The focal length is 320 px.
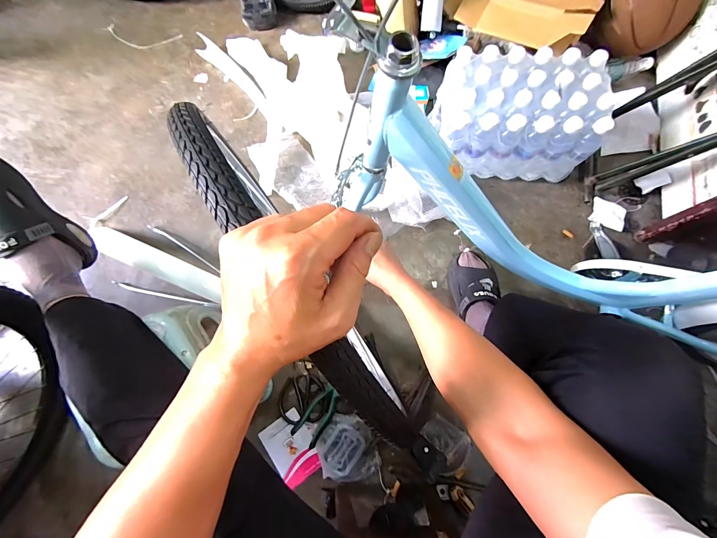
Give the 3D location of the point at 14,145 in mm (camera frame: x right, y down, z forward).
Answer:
(-1016, -365, 937)

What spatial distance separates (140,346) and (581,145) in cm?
101.2

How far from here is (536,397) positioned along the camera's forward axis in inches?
12.28

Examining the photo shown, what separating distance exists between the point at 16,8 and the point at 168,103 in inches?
27.70

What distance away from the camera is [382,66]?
0.317 m

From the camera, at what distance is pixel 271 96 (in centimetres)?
92.6

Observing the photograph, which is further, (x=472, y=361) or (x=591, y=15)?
(x=591, y=15)

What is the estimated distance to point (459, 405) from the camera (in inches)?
13.65

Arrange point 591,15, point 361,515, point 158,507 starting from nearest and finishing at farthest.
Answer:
point 158,507, point 361,515, point 591,15

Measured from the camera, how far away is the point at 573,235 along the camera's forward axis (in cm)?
85.4

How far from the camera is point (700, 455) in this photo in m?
0.269

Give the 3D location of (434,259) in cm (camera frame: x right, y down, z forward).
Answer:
(20.3, -2.5, 84.8)

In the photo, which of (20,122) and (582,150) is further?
(20,122)

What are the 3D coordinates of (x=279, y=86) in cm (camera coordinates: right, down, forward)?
(-23.0, -52.9, 92.1)

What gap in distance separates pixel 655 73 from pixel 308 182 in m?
1.101

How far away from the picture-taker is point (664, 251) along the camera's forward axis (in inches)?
33.44

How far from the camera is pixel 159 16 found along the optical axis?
1.053 m

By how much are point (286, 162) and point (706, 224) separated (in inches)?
41.39

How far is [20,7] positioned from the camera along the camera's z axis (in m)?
1.075

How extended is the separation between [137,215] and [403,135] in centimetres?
82.2

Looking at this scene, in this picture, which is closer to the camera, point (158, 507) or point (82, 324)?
point (158, 507)

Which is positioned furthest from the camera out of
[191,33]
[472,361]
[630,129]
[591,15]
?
[191,33]

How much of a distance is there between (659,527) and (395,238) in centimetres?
70.9
